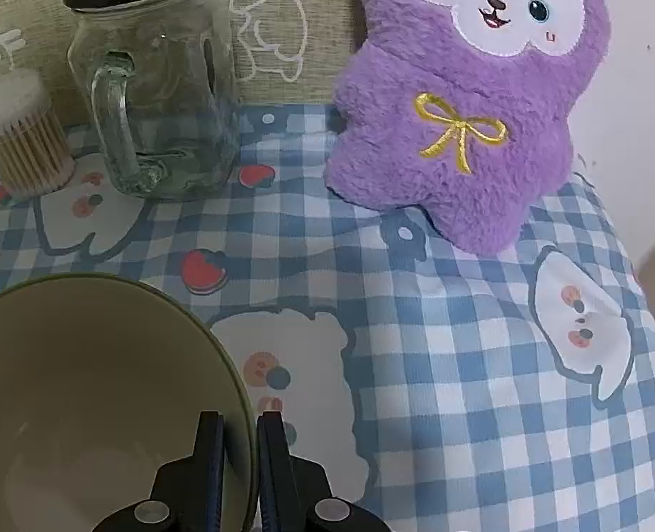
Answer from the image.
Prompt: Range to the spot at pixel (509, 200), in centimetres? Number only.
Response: 21.3

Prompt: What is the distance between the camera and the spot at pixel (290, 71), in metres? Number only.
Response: 0.281

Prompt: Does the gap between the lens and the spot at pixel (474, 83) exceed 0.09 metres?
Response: Yes.

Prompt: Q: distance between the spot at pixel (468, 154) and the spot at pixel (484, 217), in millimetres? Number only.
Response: 38

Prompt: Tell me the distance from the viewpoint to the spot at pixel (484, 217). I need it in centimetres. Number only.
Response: 22.0

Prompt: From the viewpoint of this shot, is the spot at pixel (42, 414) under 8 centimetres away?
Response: No.

